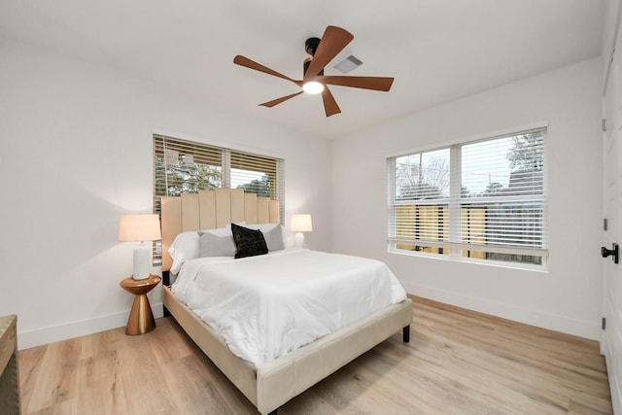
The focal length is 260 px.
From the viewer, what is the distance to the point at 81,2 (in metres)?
1.83

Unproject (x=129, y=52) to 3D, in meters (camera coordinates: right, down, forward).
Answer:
(-1.64, -1.40, 2.40)

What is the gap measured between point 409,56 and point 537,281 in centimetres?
259

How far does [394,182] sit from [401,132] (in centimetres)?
73

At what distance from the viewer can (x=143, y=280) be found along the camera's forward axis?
2572 millimetres

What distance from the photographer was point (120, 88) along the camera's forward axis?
2.74 m

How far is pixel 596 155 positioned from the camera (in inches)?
94.7

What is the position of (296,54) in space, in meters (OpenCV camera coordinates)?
(-0.13, -1.37, 2.38)

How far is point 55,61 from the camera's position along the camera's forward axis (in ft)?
7.97

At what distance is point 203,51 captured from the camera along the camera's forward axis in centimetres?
234

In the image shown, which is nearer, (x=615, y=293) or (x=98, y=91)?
(x=615, y=293)

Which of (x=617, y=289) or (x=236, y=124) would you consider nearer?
(x=617, y=289)

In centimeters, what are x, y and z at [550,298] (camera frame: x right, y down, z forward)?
(240, 91, 264)

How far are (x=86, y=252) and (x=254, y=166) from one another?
2.14 meters

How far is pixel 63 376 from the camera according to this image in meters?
1.88

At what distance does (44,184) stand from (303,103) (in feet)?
9.04

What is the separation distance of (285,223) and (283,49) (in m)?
2.52

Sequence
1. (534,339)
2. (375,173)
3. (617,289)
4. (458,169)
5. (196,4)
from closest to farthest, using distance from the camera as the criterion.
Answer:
1. (617,289)
2. (196,4)
3. (534,339)
4. (458,169)
5. (375,173)

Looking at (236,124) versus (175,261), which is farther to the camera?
(236,124)

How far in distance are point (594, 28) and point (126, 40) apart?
3.75 m

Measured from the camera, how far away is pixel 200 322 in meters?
2.03

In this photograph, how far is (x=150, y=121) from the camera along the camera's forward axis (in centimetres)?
292

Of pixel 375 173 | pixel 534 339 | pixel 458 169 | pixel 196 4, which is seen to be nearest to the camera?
pixel 196 4
